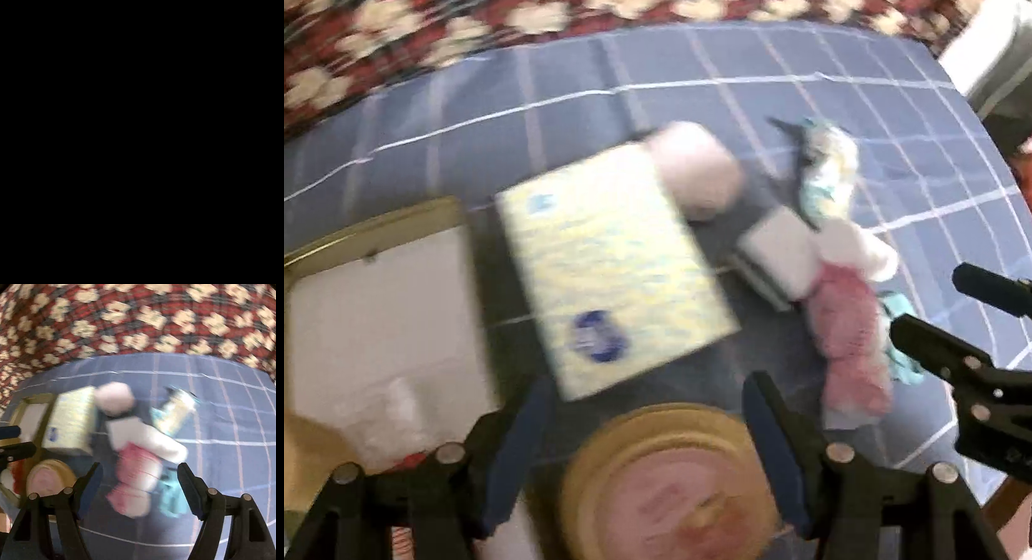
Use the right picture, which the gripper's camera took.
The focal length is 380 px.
### Which of the round yellow-rimmed pink cushion at (668, 497) and the tissue pack at (612, 268) is at the front, depth-wise?
I'd say the round yellow-rimmed pink cushion.

### How wide is the tissue pack at (612, 268) where the fingers would close on it, in centimeters?
That'd be about 9.6 cm.

